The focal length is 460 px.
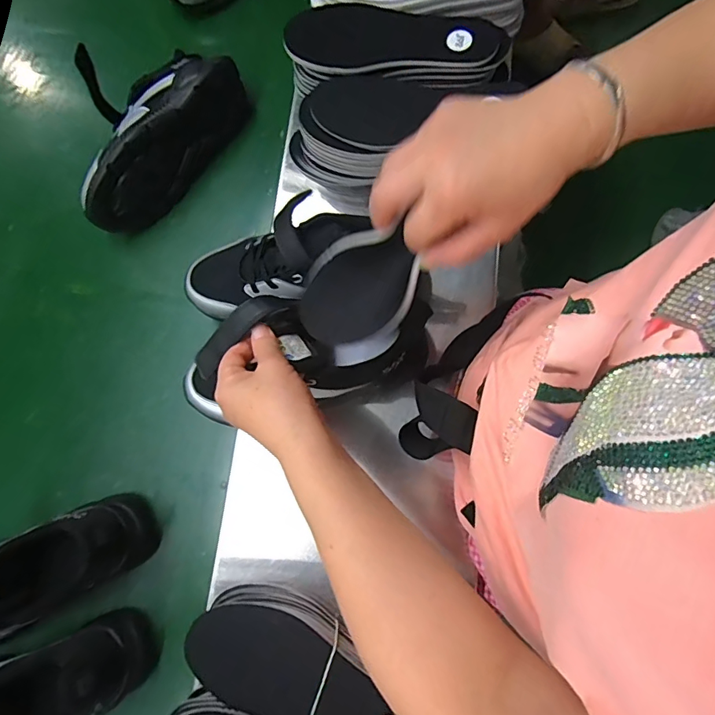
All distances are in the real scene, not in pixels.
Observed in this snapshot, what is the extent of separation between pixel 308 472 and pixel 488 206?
187 millimetres

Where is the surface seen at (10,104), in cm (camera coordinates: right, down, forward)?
(-39.9, -29.1, 53.4)

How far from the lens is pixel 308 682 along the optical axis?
359 mm

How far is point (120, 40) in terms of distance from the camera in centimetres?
82.3

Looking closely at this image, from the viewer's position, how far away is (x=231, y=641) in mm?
360

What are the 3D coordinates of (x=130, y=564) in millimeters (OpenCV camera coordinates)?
(-215, 196, 440)

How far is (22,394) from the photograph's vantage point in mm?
497

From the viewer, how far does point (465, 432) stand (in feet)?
1.074

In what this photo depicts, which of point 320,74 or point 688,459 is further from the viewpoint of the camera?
point 320,74

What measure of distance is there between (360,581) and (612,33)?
6.449ft

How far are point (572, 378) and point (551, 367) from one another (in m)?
0.015

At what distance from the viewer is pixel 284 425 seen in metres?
0.302

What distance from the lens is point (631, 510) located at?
6.39 inches

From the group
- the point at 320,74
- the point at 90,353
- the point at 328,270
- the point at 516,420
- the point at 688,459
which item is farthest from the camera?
the point at 90,353

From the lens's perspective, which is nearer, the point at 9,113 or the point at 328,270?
the point at 328,270

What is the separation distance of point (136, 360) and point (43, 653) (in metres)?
0.269

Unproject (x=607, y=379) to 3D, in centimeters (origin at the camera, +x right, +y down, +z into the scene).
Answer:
(10.5, 0.9, 19.6)

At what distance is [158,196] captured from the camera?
0.510 m

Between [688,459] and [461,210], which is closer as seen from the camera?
[688,459]

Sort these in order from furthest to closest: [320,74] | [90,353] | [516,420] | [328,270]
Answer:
1. [90,353]
2. [320,74]
3. [328,270]
4. [516,420]

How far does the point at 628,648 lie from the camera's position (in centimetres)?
15.2

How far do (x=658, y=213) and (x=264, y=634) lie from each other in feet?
4.555

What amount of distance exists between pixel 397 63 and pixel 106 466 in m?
0.487
